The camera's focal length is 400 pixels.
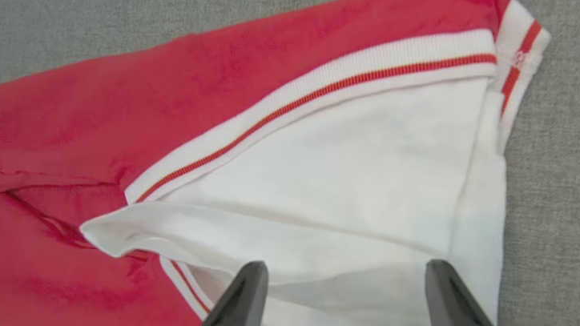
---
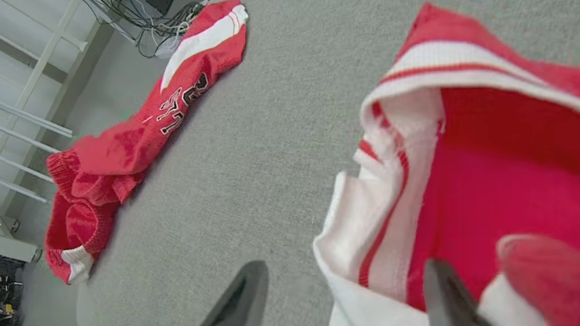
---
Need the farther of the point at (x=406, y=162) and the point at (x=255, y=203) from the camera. point at (x=255, y=203)
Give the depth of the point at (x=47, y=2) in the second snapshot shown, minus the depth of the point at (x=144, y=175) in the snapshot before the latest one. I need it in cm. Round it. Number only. 235
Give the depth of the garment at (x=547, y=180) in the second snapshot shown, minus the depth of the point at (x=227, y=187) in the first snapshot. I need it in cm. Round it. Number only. -4
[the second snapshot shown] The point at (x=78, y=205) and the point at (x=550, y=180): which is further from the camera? point at (x=78, y=205)
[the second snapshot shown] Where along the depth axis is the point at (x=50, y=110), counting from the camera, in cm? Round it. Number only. 256
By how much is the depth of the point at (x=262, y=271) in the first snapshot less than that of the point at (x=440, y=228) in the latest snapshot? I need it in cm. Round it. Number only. 3
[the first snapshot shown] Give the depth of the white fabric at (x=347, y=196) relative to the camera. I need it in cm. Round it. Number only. 14
